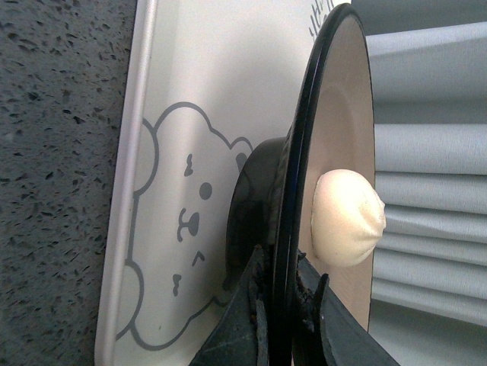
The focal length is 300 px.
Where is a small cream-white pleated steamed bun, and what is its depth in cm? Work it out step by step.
Location: (346, 217)
Opposite edges: (348, 170), (348, 267)
Size in pixels = 267 - 170 = 97 px
Actual size: about 5.6 cm
Distance from the camera = focal length * actual size / size in pixels = 300 * 5.6 / 97 = 17.3 cm
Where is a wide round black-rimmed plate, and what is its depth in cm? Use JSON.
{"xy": [304, 137], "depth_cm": 7.7}
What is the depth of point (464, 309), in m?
0.302
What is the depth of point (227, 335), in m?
0.063
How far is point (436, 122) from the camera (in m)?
0.344
